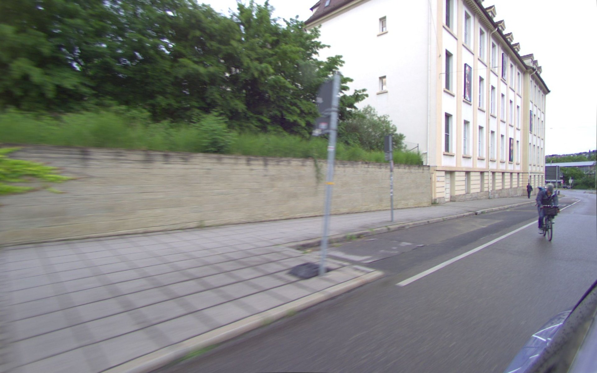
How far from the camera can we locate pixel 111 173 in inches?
285

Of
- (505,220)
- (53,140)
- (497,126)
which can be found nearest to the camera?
(53,140)

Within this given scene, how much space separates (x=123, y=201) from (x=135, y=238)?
1.03 metres

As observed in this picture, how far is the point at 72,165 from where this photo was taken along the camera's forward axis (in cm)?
671

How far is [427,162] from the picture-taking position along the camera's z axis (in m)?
23.0

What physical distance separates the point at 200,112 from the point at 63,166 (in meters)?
5.66

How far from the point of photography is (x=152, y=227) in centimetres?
785

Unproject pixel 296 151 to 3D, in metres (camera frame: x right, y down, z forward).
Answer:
(0.06, -1.18, 12.14)

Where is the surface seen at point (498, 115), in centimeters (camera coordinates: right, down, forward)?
(2262, -725, 3426)

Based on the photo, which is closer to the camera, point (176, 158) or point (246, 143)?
point (176, 158)

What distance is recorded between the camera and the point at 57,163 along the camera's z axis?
653 centimetres

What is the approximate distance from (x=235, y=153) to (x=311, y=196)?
3.66m

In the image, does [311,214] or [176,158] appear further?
[311,214]

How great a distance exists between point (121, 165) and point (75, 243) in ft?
6.35

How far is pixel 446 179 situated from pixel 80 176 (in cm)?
2326

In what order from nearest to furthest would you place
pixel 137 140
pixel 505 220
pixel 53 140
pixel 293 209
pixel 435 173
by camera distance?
pixel 53 140
pixel 137 140
pixel 293 209
pixel 505 220
pixel 435 173

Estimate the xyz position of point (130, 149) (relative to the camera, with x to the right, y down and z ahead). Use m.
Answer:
(-4.03, -0.79, 7.59)

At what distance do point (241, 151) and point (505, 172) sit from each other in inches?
1528

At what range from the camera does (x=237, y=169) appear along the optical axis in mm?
9746

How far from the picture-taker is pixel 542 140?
175 feet

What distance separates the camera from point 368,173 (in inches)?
591

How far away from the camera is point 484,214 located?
16.8 meters

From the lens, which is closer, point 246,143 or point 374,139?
point 246,143
